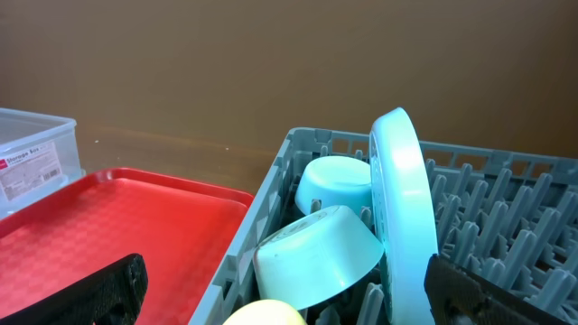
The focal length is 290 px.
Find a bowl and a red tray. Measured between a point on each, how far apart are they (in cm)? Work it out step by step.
Bowl: at (321, 253), depth ≈ 21.1 cm
Red tray: at (129, 211), depth ≈ 41.7 cm
Gap across the image ≈ 25.0 cm
Depth gap = 41.7 - 21.1 = 20.6 cm
Distance = sqrt(gap across the image^2 + depth gap^2) = sqrt(25.0^2 + 20.6^2) = 32.4 cm
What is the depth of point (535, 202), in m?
0.384
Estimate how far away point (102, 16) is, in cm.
62.1
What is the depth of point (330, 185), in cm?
33.9
